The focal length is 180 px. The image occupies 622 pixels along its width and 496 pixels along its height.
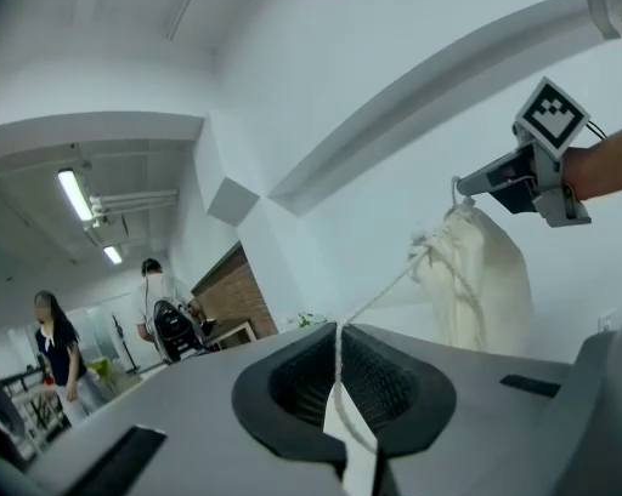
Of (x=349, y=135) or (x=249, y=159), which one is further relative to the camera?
(x=249, y=159)

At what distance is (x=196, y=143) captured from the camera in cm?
112.9

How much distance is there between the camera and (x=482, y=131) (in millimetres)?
394

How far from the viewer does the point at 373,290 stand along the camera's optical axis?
84.3cm

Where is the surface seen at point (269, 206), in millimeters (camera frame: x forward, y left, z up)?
(961, 226, 218)

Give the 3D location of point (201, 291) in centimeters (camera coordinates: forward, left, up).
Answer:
(324.8, 207.8, -83.6)

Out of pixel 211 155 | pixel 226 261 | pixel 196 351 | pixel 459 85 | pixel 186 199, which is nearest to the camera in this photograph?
pixel 459 85

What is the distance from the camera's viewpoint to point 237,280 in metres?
1.939

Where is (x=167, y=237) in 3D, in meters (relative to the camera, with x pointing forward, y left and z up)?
(4.338, 3.846, 0.233)

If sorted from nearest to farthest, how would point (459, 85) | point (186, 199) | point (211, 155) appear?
point (459, 85) → point (211, 155) → point (186, 199)

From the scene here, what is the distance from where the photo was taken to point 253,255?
1.150m

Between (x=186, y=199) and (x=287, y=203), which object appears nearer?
(x=287, y=203)

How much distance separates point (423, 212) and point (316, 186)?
54.9 cm

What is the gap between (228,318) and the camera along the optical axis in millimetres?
2563

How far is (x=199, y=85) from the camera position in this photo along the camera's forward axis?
986 millimetres

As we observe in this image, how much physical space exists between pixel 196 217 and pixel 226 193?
1520 mm

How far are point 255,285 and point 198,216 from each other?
1.142 metres

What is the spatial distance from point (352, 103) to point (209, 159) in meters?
0.877

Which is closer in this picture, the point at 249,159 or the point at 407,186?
the point at 407,186

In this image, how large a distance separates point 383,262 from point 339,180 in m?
0.441

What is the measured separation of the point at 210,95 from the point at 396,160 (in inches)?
55.13

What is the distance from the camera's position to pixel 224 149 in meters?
0.883

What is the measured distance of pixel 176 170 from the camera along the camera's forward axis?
7.966 ft
